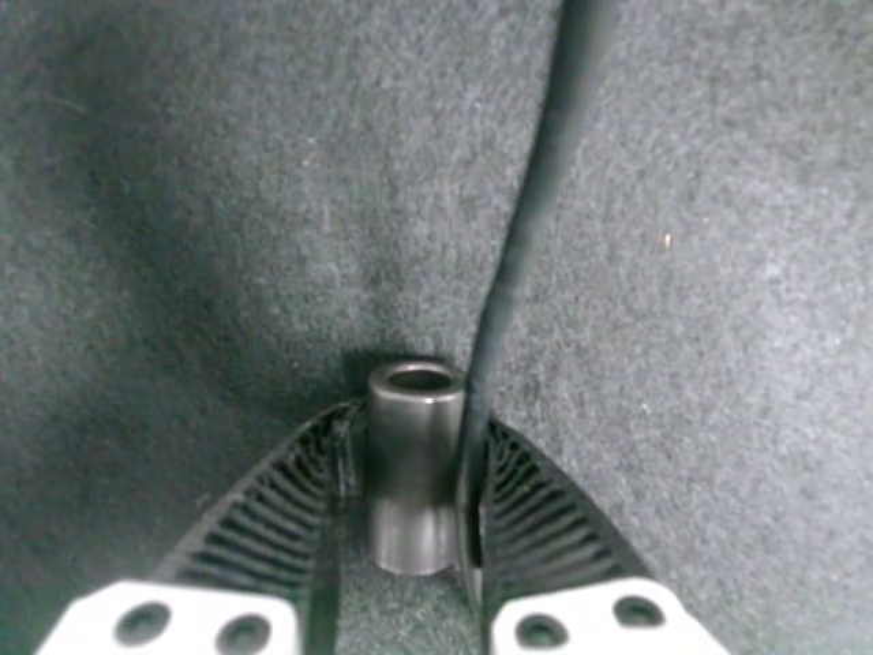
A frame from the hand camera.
**Question:** open gripper how much for the short dark grey metal sleeve (mm)? Use a full sentence.
**Answer:** The estimated width of the short dark grey metal sleeve is 17 millimeters.

**Question:** Check the length of the short dark grey metal sleeve. Give it in mm. Use a full sentence.
**Answer:** At its longest, the short dark grey metal sleeve measures roughly 40 millimeters.

**Question:** So how far away from us is the short dark grey metal sleeve in this picture (mm)? Use a full sentence.
**Answer:** Measured from the camera, the short dark grey metal sleeve is 112 millimeters away.

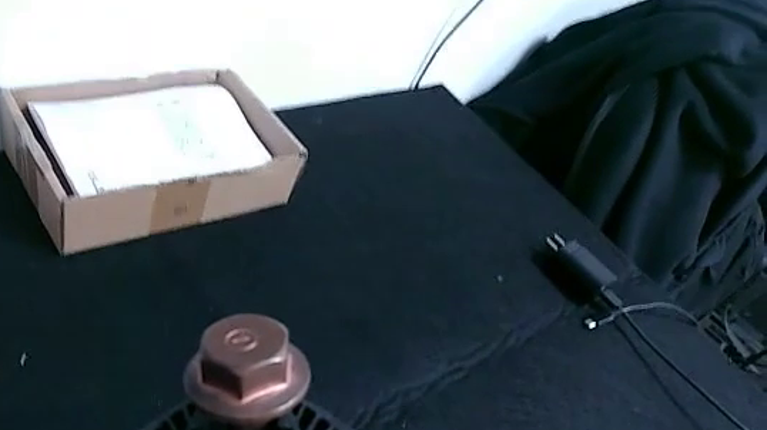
**Question:** Check the length of the cardboard box at 80,222. Give it in mm. Use a full sentence.
**Answer:** At its longest, the cardboard box at 80,222 measures roughly 196 millimeters.

**Question:** So how far away from us is the cardboard box at 80,222 in this picture (mm)? Use a full sentence.
**Answer:** Measured from the camera, the cardboard box at 80,222 is 402 millimeters away.

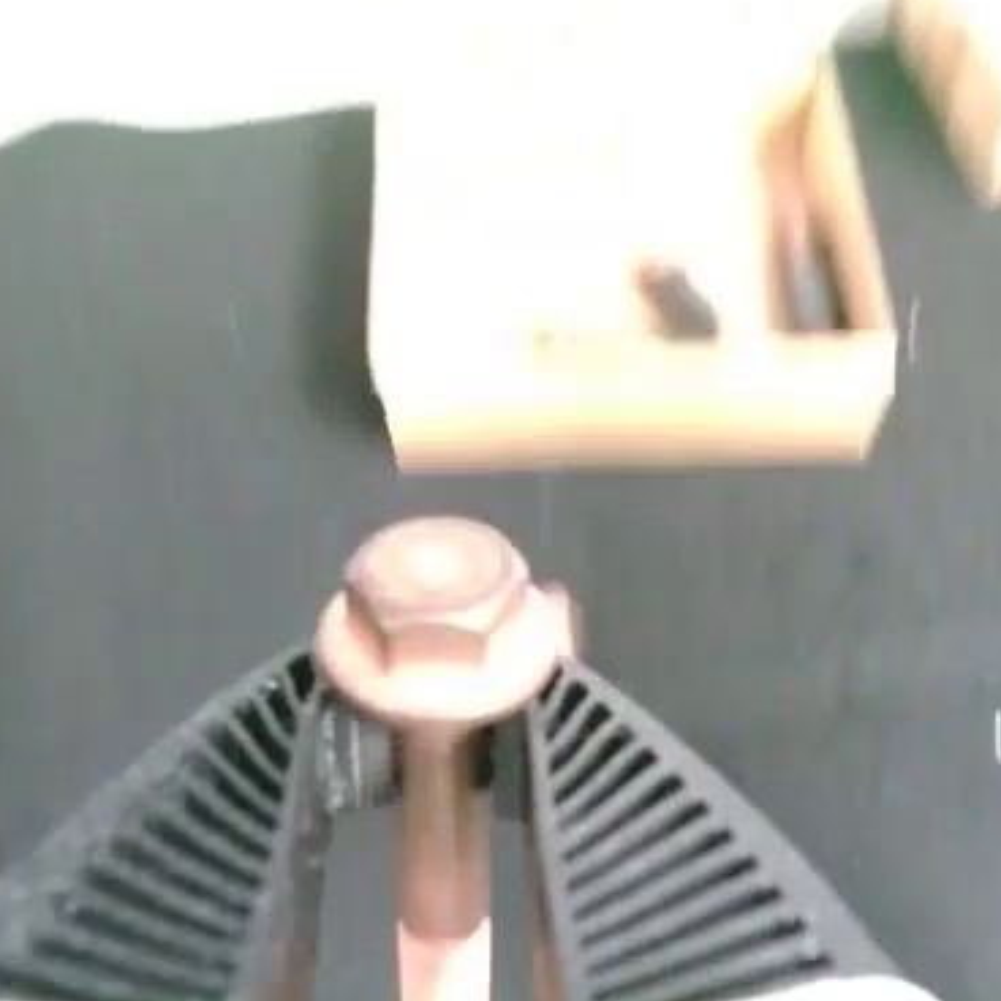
**Question:** So how far away from us is the copper bolt in this picture (mm)? Use a full sentence.
**Answer:** Measured from the camera, the copper bolt is 111 millimeters away.

